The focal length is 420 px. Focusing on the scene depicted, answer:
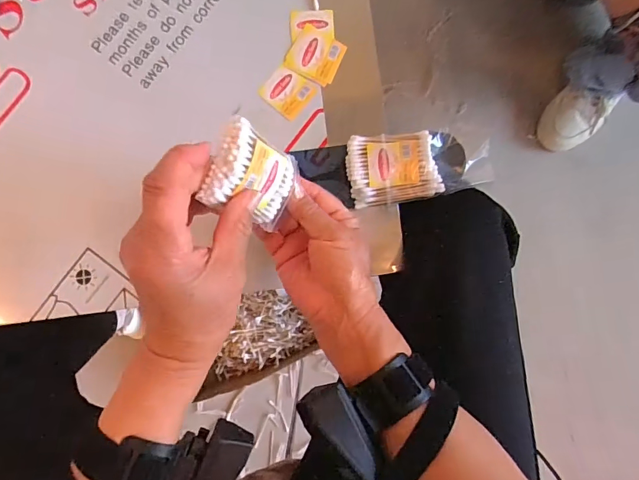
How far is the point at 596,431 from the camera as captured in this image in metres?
0.825

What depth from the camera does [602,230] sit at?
2.814 feet

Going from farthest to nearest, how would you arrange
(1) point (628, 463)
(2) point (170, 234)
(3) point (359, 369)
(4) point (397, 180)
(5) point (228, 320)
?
1. (1) point (628, 463)
2. (4) point (397, 180)
3. (3) point (359, 369)
4. (5) point (228, 320)
5. (2) point (170, 234)

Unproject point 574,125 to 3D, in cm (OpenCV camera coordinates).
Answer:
(49.2, -22.1, 82.0)

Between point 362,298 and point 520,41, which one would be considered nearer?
point 362,298

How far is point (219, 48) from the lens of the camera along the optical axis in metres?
0.401

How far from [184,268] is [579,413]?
0.910 metres

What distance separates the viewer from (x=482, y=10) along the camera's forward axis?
2.578 feet

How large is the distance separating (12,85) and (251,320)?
0.519 metres

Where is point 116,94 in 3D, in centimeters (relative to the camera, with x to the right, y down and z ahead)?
(-18.9, -13.6, 39.6)

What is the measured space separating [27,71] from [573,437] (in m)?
1.066

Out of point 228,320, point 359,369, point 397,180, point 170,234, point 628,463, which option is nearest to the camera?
point 170,234

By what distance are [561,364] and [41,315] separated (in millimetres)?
898

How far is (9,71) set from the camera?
15.58 inches

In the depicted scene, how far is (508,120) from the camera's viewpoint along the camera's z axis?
875 millimetres

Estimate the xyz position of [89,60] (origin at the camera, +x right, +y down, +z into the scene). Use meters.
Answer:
(-0.215, -0.167, 0.396)

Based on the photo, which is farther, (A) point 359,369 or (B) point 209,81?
(B) point 209,81

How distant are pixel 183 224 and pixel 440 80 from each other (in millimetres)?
783

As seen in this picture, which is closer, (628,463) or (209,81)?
(209,81)

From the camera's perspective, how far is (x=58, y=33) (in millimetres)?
398

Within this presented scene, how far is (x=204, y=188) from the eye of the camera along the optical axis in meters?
0.259

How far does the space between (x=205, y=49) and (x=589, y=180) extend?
778 millimetres

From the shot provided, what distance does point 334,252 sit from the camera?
317 millimetres
